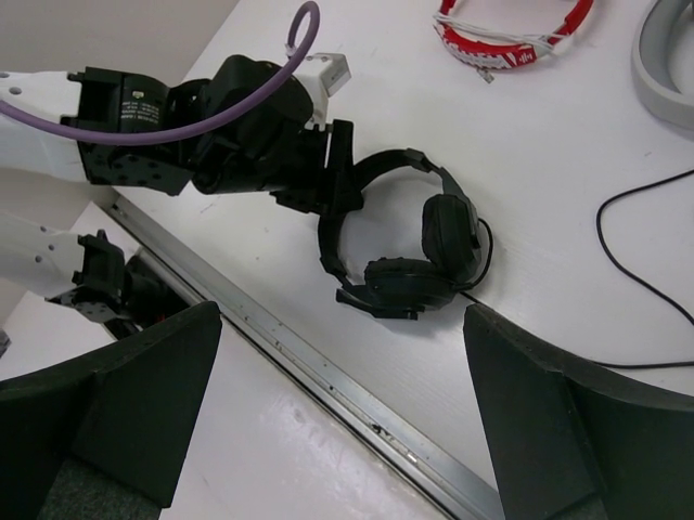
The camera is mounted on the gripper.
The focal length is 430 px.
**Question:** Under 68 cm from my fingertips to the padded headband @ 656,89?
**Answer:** Yep

